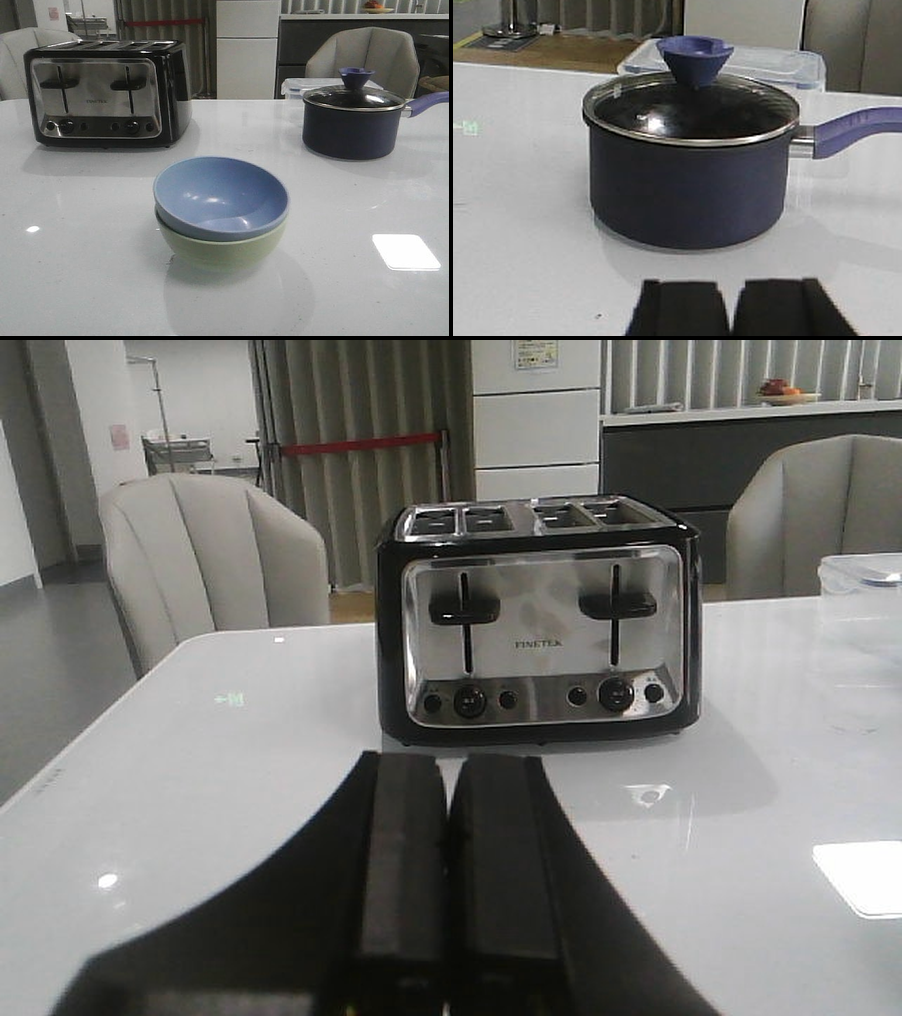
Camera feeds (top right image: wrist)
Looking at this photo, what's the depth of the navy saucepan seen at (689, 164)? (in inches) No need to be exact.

approx. 19in

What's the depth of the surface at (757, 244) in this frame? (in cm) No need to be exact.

approx. 54cm

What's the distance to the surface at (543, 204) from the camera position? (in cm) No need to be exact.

approx. 59cm

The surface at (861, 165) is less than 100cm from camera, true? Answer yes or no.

yes

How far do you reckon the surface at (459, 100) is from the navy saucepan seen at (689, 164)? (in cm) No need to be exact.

approx. 42cm

